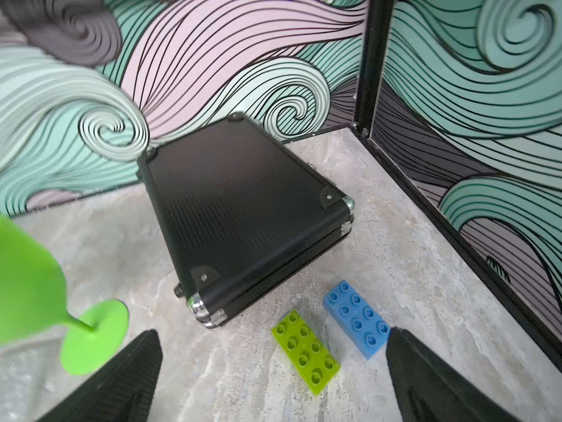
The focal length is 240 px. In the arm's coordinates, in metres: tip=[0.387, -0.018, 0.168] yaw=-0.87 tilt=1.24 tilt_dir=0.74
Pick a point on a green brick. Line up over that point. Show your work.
Green brick: pixel (307, 352)
Going straight down, the gripper lands at: (289, 405)
Error right in the image ≈ 0.020 m
Error up in the image ≈ 0.034 m
Image right, in the arm's axes = (cos(yaw), sin(yaw)) = (cos(-0.87), sin(-0.87)) = (0.645, -0.764)
Image up, in the arm's axes = (-sin(yaw), cos(yaw)) = (0.764, 0.645)
Move = error right × image right + error up × image up = 0.020 × (0.645, -0.764) + 0.034 × (0.764, 0.645) = (0.039, 0.007) m
New position = tip + move = (0.387, -0.018) + (0.039, 0.007) = (0.426, -0.011) m
Length of the move = √(0.039² + 0.007²) = 0.040 m
Lined up to begin with (within 0.02 m)? 0.040 ≥ 0.02, so no
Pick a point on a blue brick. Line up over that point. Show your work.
Blue brick: pixel (356, 319)
Going straight down, the gripper lands at: (289, 405)
Error right in the image ≈ 0.071 m
Error up in the image ≈ 0.061 m
Image right, in the arm's axes = (cos(yaw), sin(yaw)) = (cos(-0.87), sin(-0.87)) = (0.645, -0.764)
Image up, in the arm's axes = (-sin(yaw), cos(yaw)) = (0.764, 0.645)
Move = error right × image right + error up × image up = 0.071 × (0.645, -0.764) + 0.061 × (0.764, 0.645) = (0.092, -0.015) m
New position = tip + move = (0.387, -0.018) + (0.092, -0.015) = (0.479, -0.033) m
Length of the move = √(0.092² + (-0.015)²) = 0.093 m
Lined up to begin with (within 0.02 m)? 0.093 ≥ 0.02, so no
